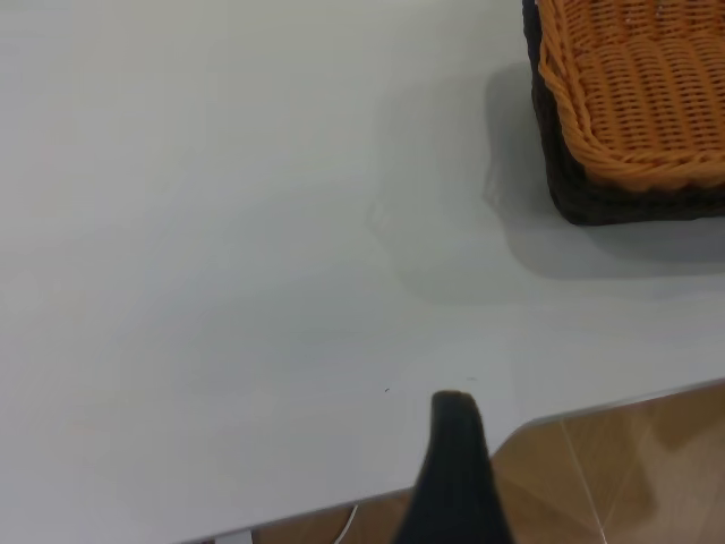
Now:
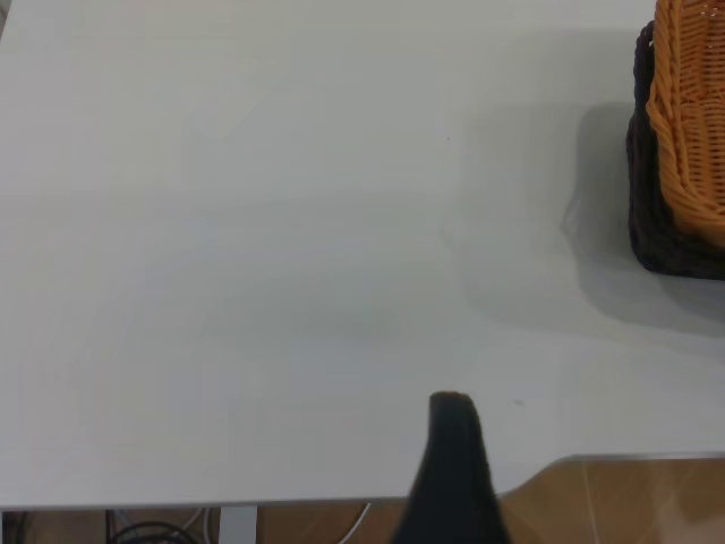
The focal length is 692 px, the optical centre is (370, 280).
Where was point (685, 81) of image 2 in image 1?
[577, 32]
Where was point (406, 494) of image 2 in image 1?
[377, 493]
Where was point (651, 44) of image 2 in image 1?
[536, 4]
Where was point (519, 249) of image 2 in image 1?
[447, 228]
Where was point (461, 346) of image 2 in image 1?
[407, 335]
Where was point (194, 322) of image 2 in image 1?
[133, 364]
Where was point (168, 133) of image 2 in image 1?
[70, 174]
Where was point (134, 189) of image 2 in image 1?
[45, 239]
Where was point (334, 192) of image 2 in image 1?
[253, 204]
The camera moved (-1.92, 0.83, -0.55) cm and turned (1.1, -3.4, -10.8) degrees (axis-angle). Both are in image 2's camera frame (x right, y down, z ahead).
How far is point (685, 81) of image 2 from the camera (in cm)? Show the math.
Same point in image 1: (577, 32)
Lens distortion: small
Corrected for the turn = (577, 32) rotated by (-1.1, 3.4, 10.8) degrees = (664, 89)
Shift in x = 664 - 685 = -21 px
Pixels from centre = 664 - 370 = 294 px
Depth = (focal length * move right - pixels from centre * move ahead) / shift = (692 * (-1.92) - 294 * (-0.55)) / (-21) = (-1328.64 - (-161.7)) / (-21) = -1166.94 / (-21) = 55.6 cm
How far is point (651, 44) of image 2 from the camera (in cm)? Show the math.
Same point in image 1: (536, 4)
Lens distortion: small
Corrected for the turn = (536, 4) rotated by (-1.1, 3.4, 10.8) degrees = (627, 54)
Shift in x = 627 - 651 = -24 px
Pixels from centre = 627 - 370 = 257 px
Depth = (focal length * move right - pixels from centre * move ahead) / shift = (692 * (-1.92) - 257 * (-0.55)) / (-24) = (-1328.64 - (-141.35)) / (-24) = -1187.29 / (-24) = 49.5 cm
